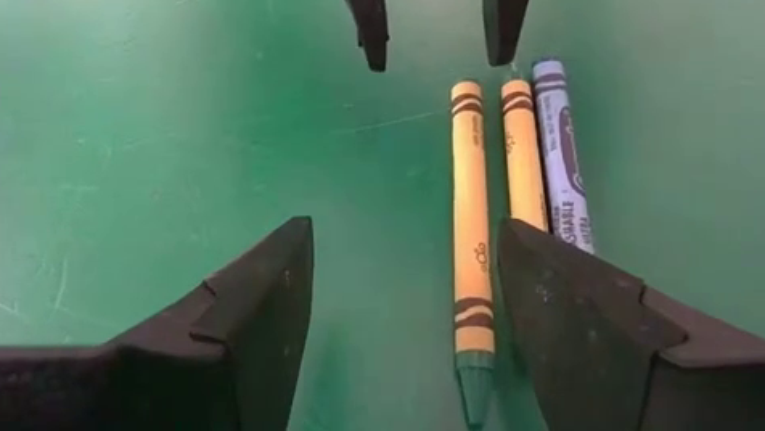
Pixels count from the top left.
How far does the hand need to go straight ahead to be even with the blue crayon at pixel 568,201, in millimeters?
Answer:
About 17 mm.
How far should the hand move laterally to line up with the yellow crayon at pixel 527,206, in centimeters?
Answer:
3.0 cm right to line up with the yellow crayon at pixel 527,206.
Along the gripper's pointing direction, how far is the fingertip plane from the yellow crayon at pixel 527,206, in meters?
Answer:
Estimated 0.017 m.
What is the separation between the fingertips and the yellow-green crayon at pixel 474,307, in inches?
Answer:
About 0.8 in straight-line.
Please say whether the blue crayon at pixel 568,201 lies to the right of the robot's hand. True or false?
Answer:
True
